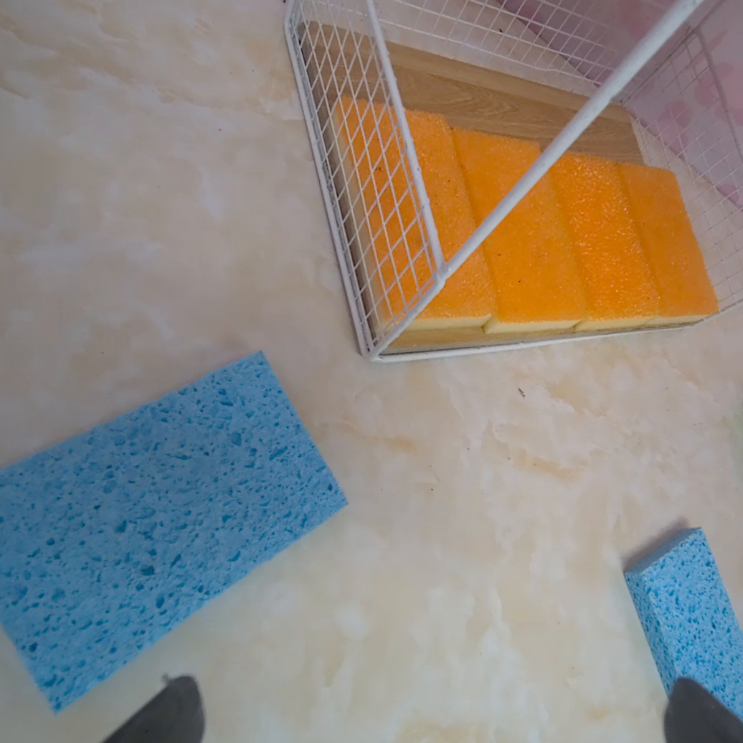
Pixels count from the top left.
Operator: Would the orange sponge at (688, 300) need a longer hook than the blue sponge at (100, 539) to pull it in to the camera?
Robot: yes
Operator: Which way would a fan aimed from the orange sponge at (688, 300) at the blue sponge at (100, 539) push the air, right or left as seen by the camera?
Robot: left
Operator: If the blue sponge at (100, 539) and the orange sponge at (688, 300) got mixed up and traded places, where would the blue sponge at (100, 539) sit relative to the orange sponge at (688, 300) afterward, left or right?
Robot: right
